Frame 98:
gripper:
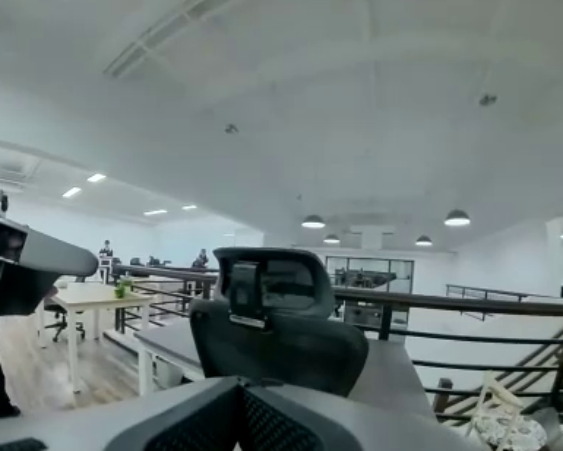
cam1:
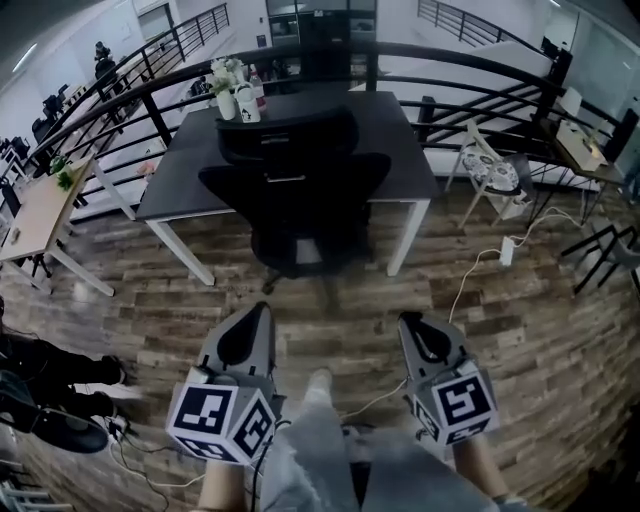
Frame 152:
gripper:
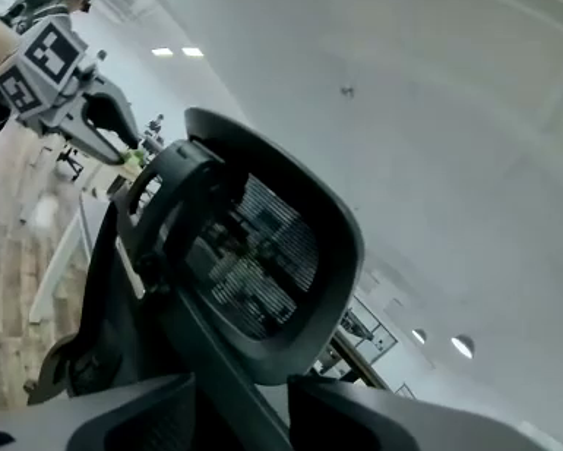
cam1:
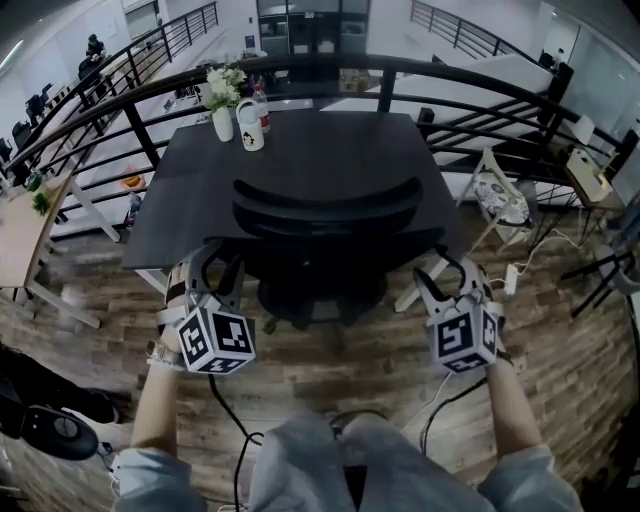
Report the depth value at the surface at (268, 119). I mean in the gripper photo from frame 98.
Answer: about 329 cm
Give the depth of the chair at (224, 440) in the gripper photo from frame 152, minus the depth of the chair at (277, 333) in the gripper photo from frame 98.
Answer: -33 cm
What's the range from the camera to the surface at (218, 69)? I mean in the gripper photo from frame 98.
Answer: about 247 cm
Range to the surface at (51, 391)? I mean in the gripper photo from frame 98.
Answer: about 80 cm
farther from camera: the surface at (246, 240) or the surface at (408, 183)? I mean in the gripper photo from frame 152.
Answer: the surface at (408, 183)
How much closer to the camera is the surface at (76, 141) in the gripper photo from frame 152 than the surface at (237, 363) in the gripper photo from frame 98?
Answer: 35 cm
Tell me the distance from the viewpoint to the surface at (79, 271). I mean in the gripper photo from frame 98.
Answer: about 14 cm
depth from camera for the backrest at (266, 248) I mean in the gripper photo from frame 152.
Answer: about 19 cm
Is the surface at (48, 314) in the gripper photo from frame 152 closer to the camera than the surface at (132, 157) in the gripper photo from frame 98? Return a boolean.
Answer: true
